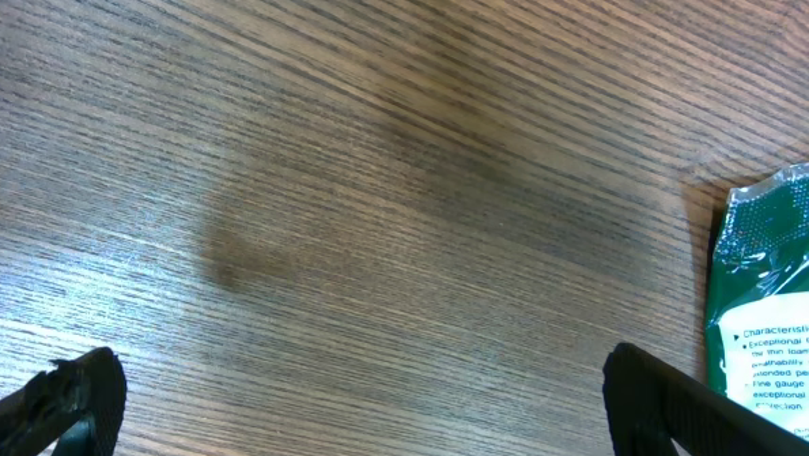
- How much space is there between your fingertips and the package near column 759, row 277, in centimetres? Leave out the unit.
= 12.9
